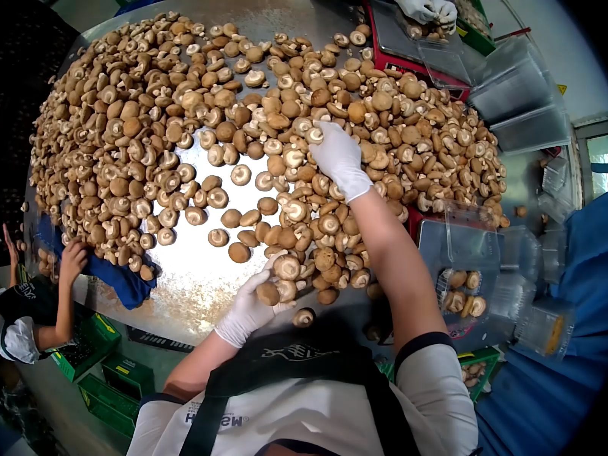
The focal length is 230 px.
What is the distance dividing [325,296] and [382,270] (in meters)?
0.18

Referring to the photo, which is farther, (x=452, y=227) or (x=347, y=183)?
(x=452, y=227)

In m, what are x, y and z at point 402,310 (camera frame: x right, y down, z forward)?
(0.138, 0.112, 0.288)

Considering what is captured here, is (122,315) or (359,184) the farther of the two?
(122,315)

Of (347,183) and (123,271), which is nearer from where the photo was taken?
(347,183)

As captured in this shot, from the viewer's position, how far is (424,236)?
413 millimetres

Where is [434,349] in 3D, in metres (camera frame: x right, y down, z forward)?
(0.154, 0.137, 0.211)

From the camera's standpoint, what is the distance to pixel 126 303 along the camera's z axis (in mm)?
412

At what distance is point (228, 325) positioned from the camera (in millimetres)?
364

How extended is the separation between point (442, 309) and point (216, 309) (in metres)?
0.48

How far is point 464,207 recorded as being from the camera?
0.47 m

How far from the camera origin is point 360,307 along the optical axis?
0.56 m

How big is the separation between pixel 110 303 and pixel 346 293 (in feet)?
2.08

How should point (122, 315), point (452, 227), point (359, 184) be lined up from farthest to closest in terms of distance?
1. point (122, 315)
2. point (452, 227)
3. point (359, 184)

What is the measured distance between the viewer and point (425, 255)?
415 millimetres

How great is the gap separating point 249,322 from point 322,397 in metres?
0.20

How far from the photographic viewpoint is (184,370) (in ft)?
1.05

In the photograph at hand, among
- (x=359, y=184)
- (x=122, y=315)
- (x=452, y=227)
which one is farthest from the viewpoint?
(x=122, y=315)

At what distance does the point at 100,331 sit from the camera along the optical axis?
115.1 centimetres

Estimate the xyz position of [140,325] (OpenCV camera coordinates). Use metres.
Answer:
(-0.425, 0.263, 0.468)

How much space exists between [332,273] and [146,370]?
1.71 metres

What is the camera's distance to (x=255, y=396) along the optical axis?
221 mm

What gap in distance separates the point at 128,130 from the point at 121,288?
36.0 centimetres
